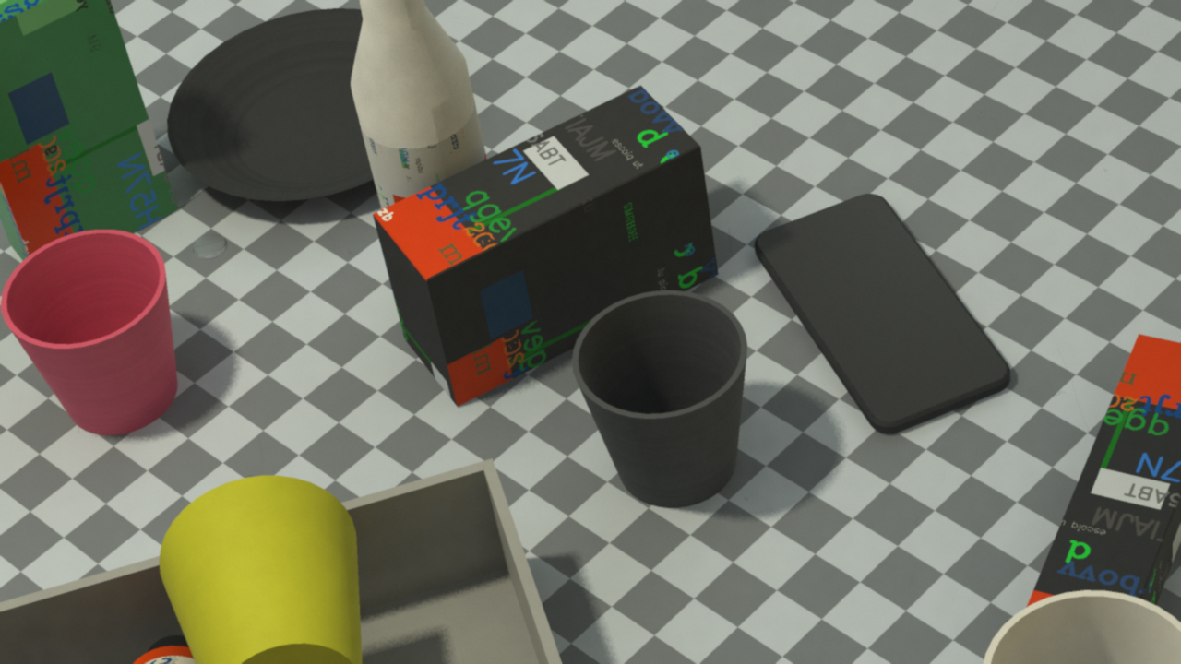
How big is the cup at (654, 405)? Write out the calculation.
Real size ≈ 10.4 cm
Opposite edges: (645, 502), (665, 290)
Size in pixels = √((665 - 645)² + (502 - 290)²) = 213 px
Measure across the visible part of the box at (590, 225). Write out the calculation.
Real size ≈ 17.5 cm
Opposite edges: (399, 317), (703, 171)
Size in pixels = √((703 - 399)² + (317 - 171)²) = 337 px
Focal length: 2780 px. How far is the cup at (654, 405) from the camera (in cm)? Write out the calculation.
Depth = focal length × real size / size in pixels = 2780 × 10.4 / 213 = 135.7 cm
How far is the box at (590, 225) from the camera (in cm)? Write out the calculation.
Depth = focal length × real size / size in pixels = 2780 × 17.5 / 337 = 144.4 cm
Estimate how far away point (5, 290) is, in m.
1.423
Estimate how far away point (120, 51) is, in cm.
148.2
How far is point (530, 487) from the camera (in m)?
1.389
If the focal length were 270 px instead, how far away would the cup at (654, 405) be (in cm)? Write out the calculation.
Depth = focal length × real size / size in pixels = 270 × 10.4 / 213 = 13.2 cm
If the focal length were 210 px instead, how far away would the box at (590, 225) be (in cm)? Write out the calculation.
Depth = focal length × real size / size in pixels = 210 × 17.5 / 337 = 10.9 cm
